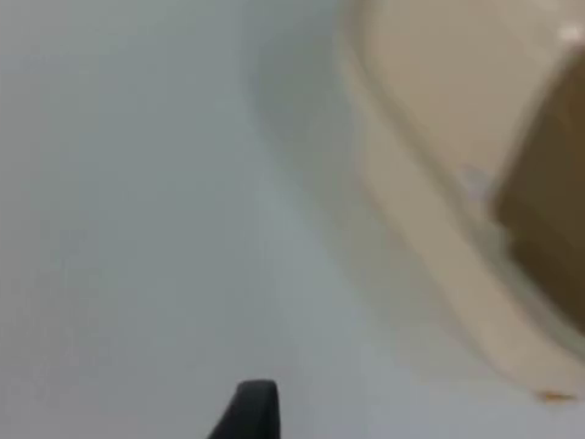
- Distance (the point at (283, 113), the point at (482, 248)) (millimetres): 223
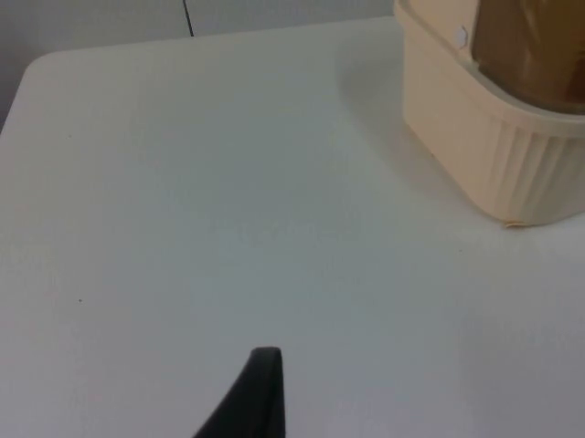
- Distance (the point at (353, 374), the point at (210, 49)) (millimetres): 491
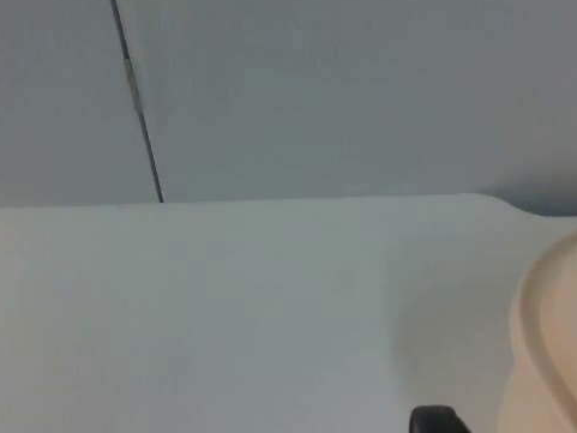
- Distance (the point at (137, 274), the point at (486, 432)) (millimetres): 284
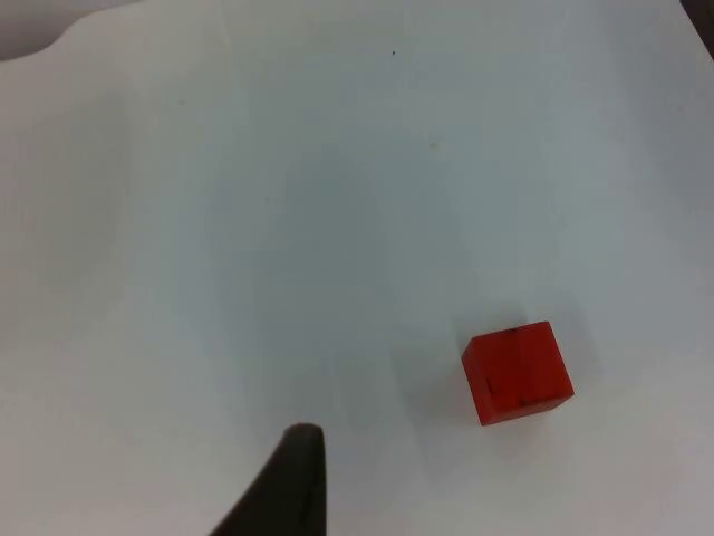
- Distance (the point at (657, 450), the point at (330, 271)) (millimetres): 247
